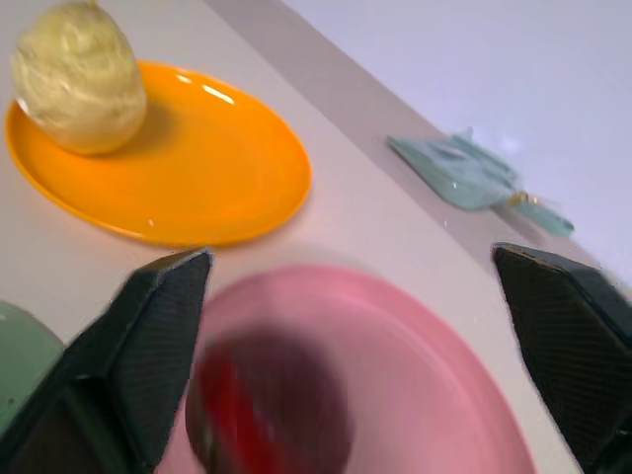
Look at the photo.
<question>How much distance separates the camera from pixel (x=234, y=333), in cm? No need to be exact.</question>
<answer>20</answer>
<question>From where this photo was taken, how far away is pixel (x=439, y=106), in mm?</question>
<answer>526</answer>
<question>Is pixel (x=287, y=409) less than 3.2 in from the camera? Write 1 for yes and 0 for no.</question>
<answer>0</answer>
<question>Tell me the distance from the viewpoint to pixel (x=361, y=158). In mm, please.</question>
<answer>403</answer>
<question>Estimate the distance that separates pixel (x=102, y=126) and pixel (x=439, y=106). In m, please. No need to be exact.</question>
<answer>0.43</answer>
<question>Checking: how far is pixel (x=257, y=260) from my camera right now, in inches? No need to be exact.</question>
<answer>10</answer>
